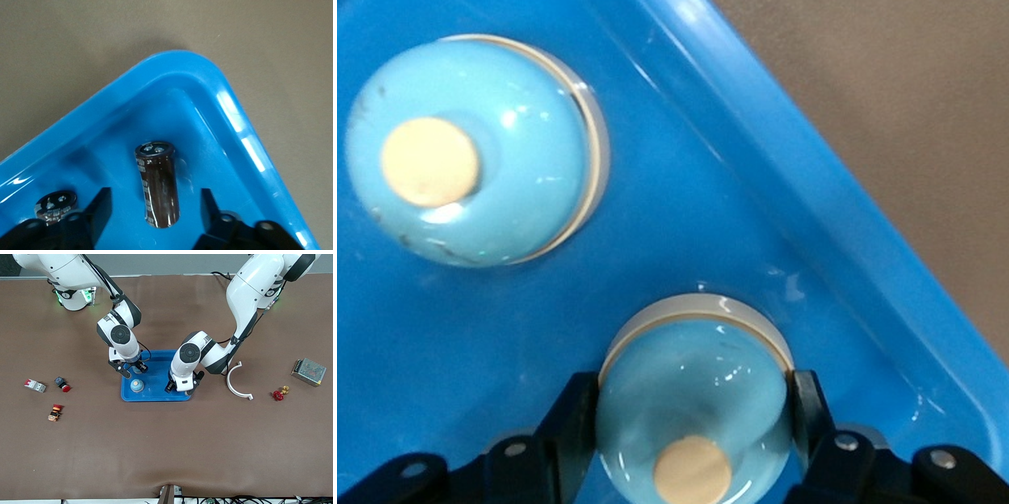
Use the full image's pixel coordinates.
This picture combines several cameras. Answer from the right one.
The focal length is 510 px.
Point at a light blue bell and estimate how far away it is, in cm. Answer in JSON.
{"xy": [697, 418], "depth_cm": 12.8}
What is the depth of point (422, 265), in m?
0.159
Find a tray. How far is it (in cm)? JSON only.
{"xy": [829, 220], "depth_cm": 12.8}
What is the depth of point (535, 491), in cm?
9.2
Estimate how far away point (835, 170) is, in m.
0.126
